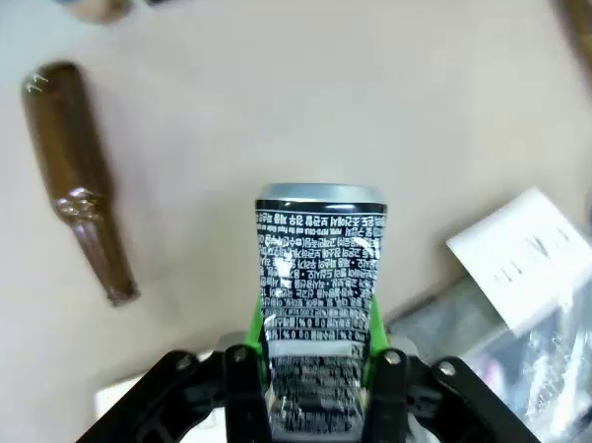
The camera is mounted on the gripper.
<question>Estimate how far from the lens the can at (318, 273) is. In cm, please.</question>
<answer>11.6 cm</answer>
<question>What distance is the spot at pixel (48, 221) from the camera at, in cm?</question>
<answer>25.8 cm</answer>
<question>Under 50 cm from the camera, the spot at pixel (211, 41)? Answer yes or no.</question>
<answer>yes</answer>
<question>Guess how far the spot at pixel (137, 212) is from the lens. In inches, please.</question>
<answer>10.8 in</answer>
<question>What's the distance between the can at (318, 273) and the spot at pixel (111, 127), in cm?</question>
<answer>23.5 cm</answer>
